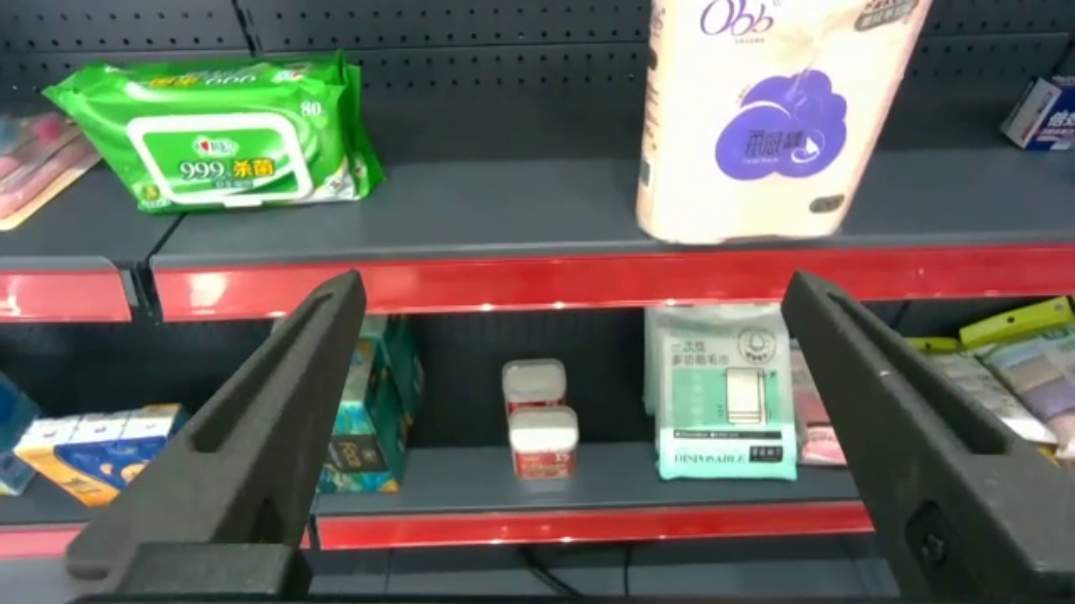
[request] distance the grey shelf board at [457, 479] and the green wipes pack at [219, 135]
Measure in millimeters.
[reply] 474 mm
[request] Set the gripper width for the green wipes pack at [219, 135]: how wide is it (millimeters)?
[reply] 108 mm
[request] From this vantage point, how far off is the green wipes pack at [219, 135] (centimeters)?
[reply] 39.4 cm
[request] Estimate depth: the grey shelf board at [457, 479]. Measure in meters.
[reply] 0.700 m
